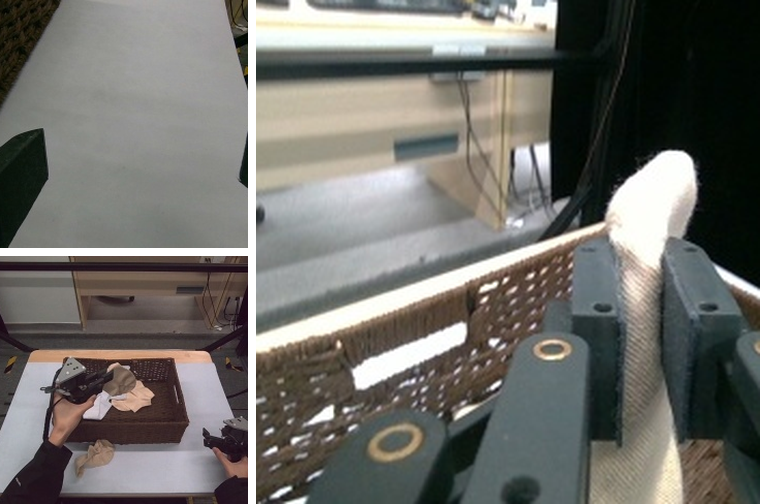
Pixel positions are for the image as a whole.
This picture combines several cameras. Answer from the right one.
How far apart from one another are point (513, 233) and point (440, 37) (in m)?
0.747

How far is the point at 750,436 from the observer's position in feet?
0.211

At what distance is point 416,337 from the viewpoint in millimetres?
311

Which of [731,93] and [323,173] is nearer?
[731,93]

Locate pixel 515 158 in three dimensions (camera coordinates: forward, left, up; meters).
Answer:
(1.815, -0.036, 0.360)

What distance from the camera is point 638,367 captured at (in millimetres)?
102

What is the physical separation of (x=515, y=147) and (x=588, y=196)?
0.392 meters

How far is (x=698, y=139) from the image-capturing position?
52.41 inches

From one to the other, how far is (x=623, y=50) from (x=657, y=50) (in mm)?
114

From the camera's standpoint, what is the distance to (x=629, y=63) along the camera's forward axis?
53.99 inches

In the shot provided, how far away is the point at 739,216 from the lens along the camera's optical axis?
1263mm

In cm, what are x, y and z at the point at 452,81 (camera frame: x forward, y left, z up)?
(154.3, 16.9, 54.9)

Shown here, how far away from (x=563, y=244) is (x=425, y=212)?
5.459 ft

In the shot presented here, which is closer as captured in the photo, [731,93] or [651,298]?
[651,298]

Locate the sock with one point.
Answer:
[646,207]

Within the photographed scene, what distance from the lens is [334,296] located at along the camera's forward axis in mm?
1503

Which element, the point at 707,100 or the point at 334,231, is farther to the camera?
the point at 334,231

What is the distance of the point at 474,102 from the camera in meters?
1.608
